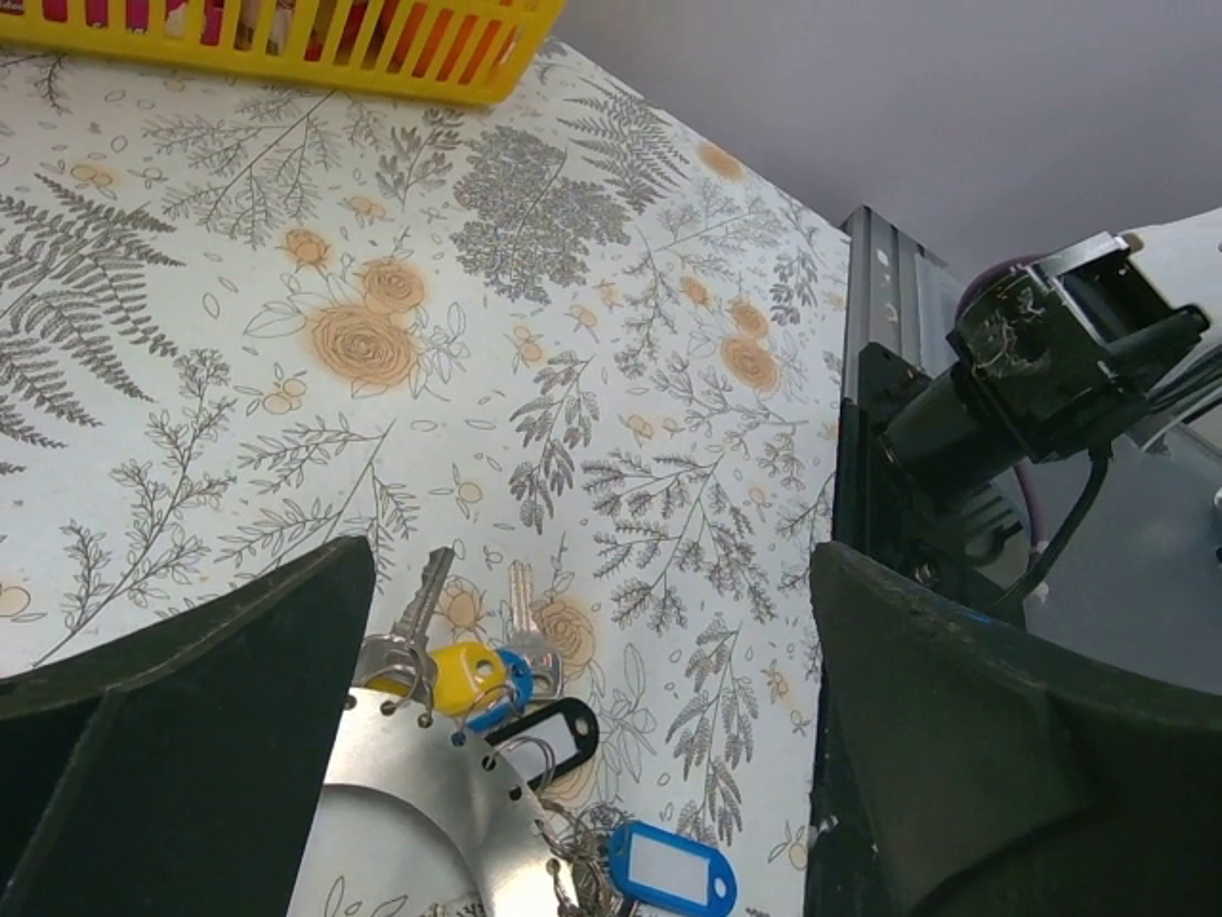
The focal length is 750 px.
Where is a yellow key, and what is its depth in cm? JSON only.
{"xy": [472, 673], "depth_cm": 24.1}
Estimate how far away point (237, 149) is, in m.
0.333
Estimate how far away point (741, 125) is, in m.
0.604
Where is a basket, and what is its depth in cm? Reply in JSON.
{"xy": [422, 48], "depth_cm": 38.1}
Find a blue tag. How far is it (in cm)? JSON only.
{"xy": [663, 870], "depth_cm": 23.8}
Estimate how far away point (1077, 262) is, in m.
0.338
